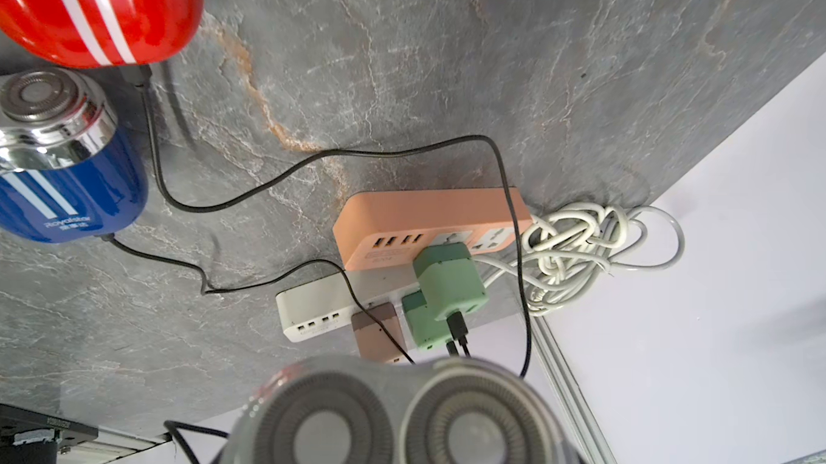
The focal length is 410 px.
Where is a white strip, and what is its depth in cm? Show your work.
Position in the image: (39, 178)
Edge pixels: (30, 170), (76, 214)
Span in pixels = √((76 - 30)² + (214 - 170)²) = 64 px
Real span ≈ 2.3 cm
Distance = focal length × real span / span in pixels = 410 × 2.3 / 64 = 14.7 cm
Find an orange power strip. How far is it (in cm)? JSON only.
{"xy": [388, 223], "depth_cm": 27.2}
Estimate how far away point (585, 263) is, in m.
0.53
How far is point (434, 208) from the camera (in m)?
0.29
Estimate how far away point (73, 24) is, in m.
0.11
